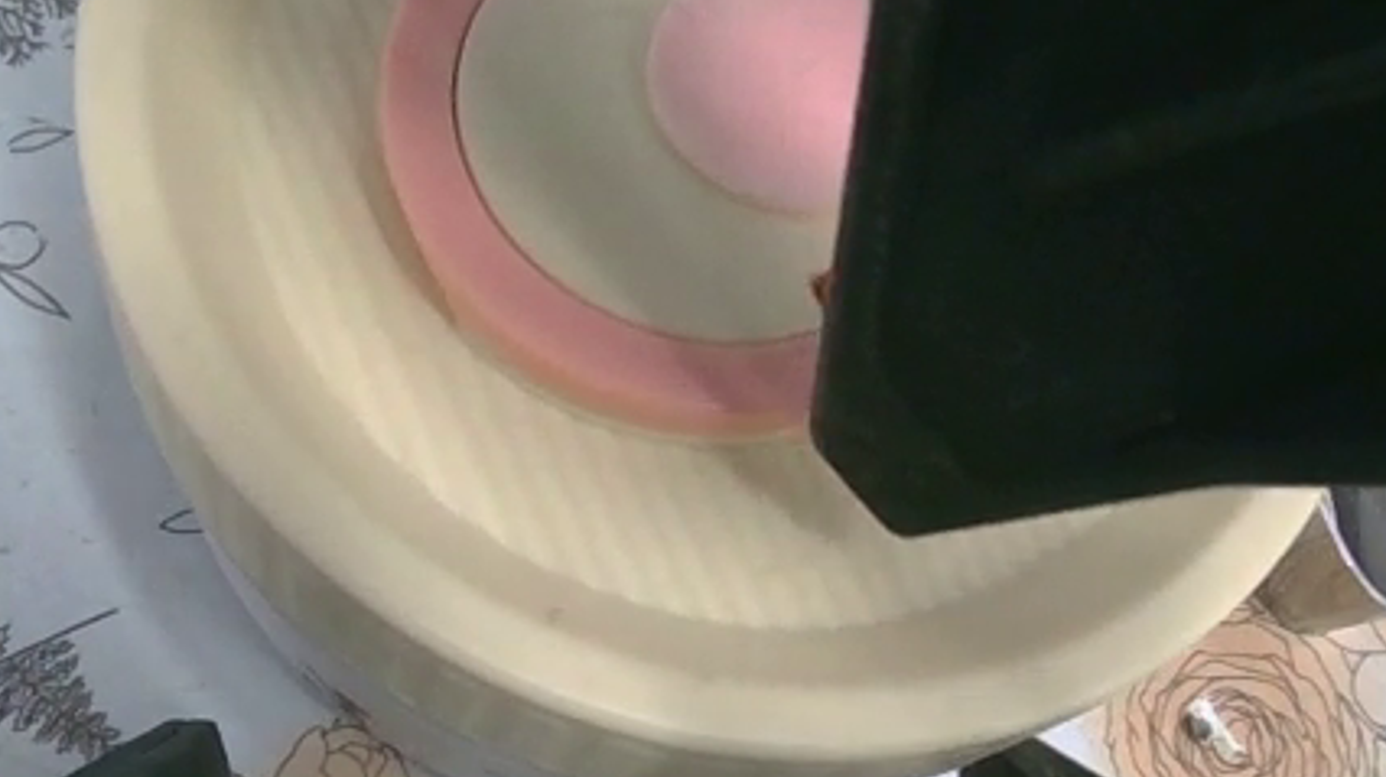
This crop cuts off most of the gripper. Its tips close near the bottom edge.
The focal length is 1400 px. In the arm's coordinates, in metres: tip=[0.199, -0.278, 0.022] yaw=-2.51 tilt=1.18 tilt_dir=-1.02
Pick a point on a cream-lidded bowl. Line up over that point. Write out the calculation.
Cream-lidded bowl: at (603, 599)
Going straight down, the gripper lands at: (594, 757)
Error right in the picture ≈ -0.007 m
Error up in the picture ≈ 0.004 m
Picture right, in the arm's axes = (cos(yaw), sin(yaw)) = (cos(-2.51), sin(-2.51)) = (-0.807, -0.590)
Picture up, in the arm's axes = (-sin(yaw), cos(yaw)) = (0.590, -0.807)
Move = error right × picture right + error up × picture up = -0.007 × (-0.807, -0.590) + 0.004 × (0.590, -0.807) = (0.008, 0.001) m
Target = tip + move = (0.199, -0.278) + (0.008, 0.001) = (0.207, -0.277) m
Length of the move = √(0.008² + 0.001²) = 0.008 m
Lined up to begin with (within 0.02 m)? 0.008 < 0.02, so yes
